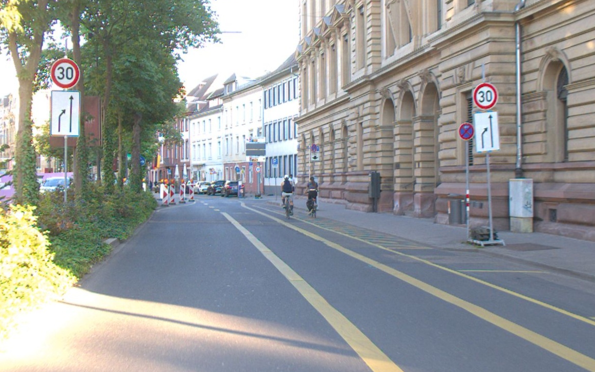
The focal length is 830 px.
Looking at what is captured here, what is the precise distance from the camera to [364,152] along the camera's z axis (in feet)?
129

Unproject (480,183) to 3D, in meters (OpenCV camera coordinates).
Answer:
(5.25, -0.07, 23.86)

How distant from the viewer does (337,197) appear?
48262 millimetres

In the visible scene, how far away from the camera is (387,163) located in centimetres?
3593

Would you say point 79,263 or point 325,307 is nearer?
point 325,307

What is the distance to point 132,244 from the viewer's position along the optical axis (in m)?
18.4

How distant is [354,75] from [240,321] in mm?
32125

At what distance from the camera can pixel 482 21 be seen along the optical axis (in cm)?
2326

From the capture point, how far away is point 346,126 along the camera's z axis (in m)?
46.9

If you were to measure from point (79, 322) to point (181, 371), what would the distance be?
246 centimetres

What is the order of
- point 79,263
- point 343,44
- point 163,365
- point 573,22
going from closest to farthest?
point 163,365 < point 79,263 < point 573,22 < point 343,44

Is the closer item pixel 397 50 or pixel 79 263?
pixel 79 263

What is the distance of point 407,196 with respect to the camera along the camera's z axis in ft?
108

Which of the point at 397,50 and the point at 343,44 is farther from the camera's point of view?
the point at 343,44

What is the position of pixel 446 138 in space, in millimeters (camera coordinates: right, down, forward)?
(4824, -1462, 26884)

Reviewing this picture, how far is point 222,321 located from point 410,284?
4.19m

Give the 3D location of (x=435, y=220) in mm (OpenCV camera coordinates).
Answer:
(4501, 1089, 27079)

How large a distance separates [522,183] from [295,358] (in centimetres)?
1599

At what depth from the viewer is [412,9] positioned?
30613mm

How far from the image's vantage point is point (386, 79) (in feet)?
115

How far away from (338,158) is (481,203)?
25.0m

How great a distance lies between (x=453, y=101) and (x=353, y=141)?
14545 mm

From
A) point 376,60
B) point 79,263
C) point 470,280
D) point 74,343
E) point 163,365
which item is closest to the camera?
point 163,365
